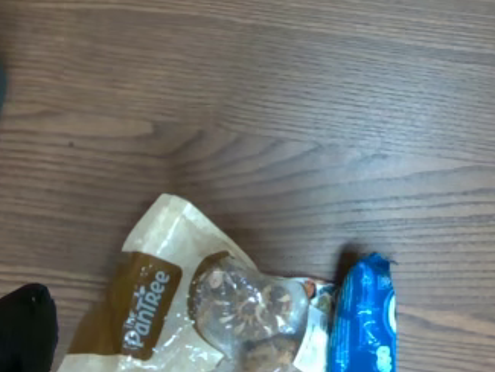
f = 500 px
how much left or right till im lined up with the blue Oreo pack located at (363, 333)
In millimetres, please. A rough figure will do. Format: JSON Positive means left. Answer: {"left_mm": -38}
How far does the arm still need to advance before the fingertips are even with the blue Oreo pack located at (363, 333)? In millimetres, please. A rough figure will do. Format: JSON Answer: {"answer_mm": 183}
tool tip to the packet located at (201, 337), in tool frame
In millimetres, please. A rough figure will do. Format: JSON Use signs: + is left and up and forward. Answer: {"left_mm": 77, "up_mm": -208, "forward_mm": 180}
